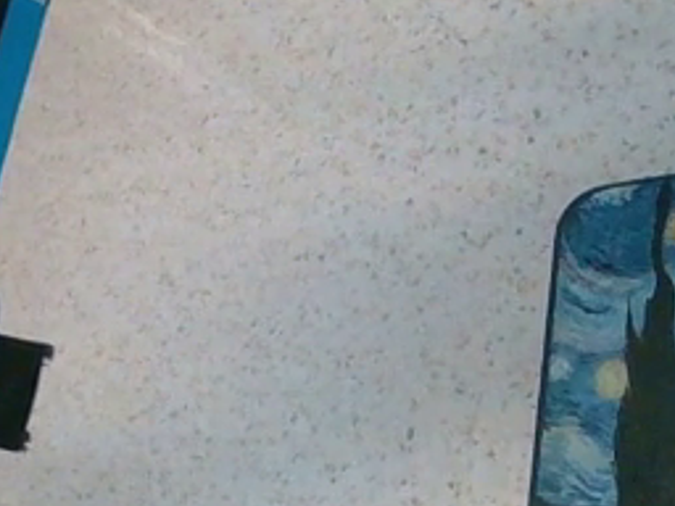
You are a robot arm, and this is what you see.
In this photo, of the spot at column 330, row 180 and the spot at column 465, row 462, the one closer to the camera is the spot at column 465, row 462.
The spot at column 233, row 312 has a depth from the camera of 520 millimeters.
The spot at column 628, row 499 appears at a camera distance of 285 millimeters.
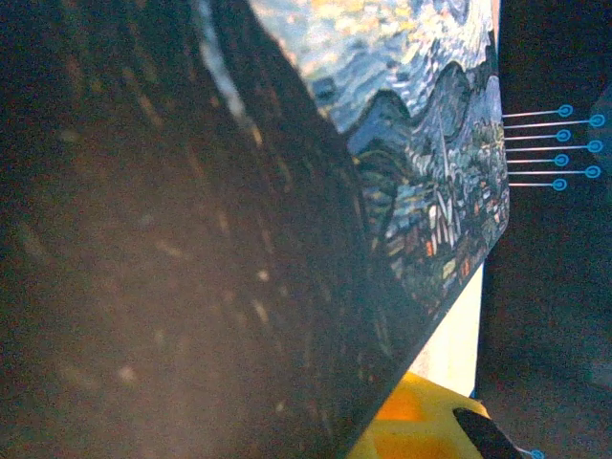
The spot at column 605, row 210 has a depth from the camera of 528 millimeters.
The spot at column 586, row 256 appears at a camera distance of 542 millimeters.
